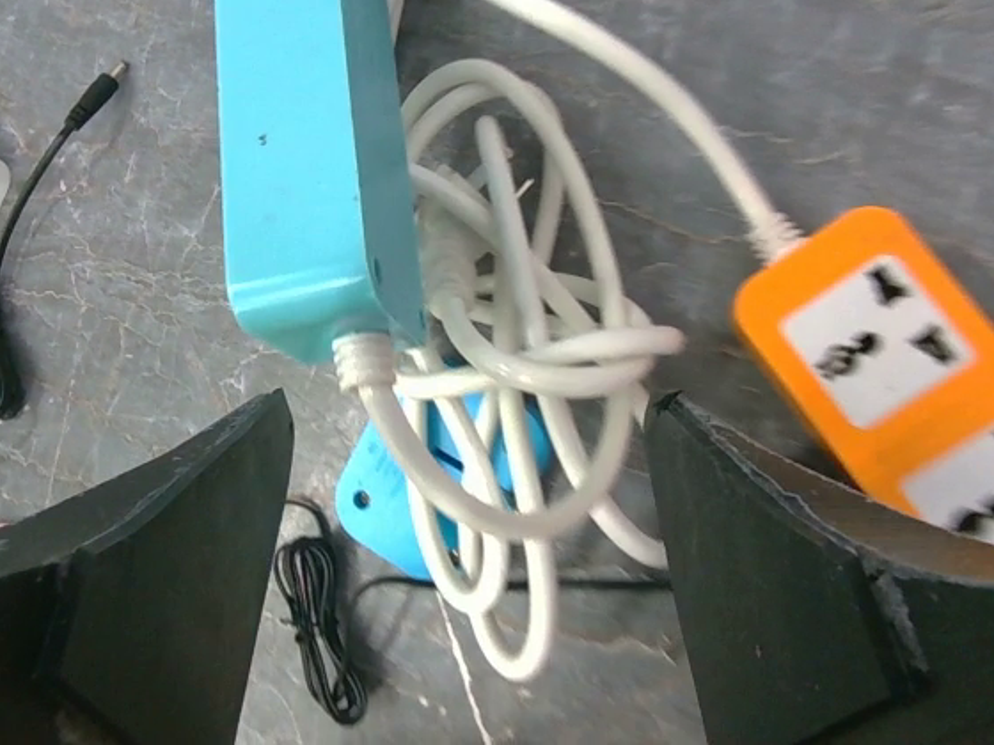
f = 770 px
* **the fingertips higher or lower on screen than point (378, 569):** higher
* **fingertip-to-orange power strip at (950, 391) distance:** 0.126 metres
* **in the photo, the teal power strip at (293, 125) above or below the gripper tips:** above
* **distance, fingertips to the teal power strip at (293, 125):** 0.070 metres
